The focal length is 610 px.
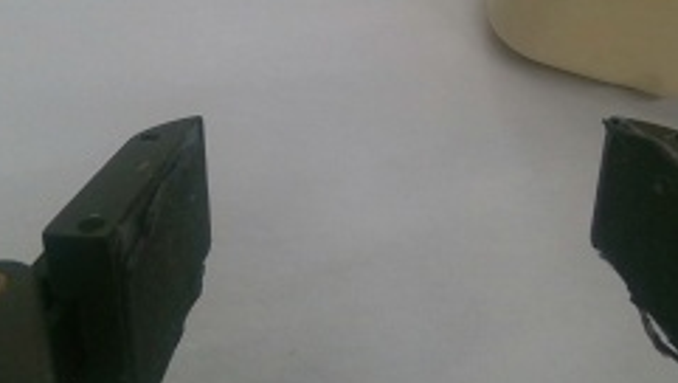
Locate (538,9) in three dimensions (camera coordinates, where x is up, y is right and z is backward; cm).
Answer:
(5.6, 6.1, -18.4)

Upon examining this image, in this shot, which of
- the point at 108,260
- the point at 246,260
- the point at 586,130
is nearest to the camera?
the point at 108,260

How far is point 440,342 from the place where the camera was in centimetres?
15.0

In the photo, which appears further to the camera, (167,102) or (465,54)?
(465,54)

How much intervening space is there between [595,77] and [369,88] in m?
0.076

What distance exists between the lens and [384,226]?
165 millimetres

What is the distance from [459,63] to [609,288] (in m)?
0.085

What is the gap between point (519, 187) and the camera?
180 mm

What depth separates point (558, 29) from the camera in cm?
18.5

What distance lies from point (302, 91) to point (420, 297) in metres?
0.072

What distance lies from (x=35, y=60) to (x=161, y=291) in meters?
0.125

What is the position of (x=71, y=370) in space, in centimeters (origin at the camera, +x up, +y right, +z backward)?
(-2.0, -3.0, -7.0)

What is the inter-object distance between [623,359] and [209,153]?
4.72 inches

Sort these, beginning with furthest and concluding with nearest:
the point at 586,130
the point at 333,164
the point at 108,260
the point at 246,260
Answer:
the point at 586,130, the point at 333,164, the point at 246,260, the point at 108,260

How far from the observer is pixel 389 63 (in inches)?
7.81

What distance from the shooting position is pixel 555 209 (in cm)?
17.8

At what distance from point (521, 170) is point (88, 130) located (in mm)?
125

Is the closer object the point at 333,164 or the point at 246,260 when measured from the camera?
the point at 246,260

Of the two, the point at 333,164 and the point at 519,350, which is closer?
the point at 519,350

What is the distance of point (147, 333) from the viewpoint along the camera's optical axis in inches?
2.91

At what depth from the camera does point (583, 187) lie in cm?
18.5

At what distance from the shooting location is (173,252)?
0.274 ft

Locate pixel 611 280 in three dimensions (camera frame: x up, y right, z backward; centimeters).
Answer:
(-2.4, 7.5, -16.8)
